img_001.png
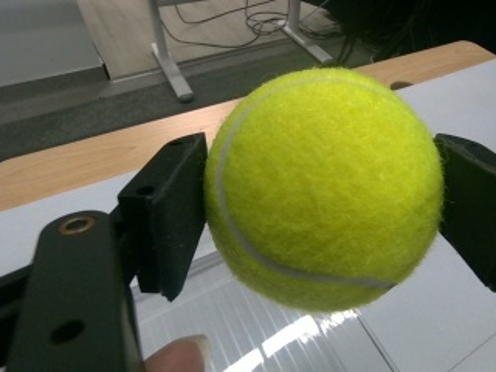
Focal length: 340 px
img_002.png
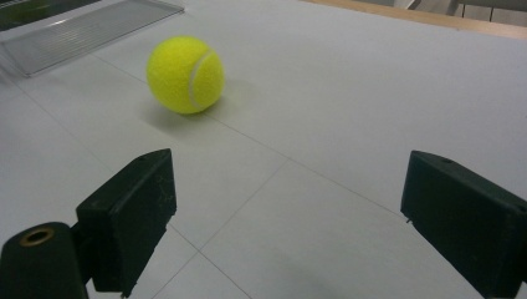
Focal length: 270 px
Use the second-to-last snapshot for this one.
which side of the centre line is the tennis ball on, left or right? Right
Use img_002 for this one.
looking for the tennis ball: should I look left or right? Left
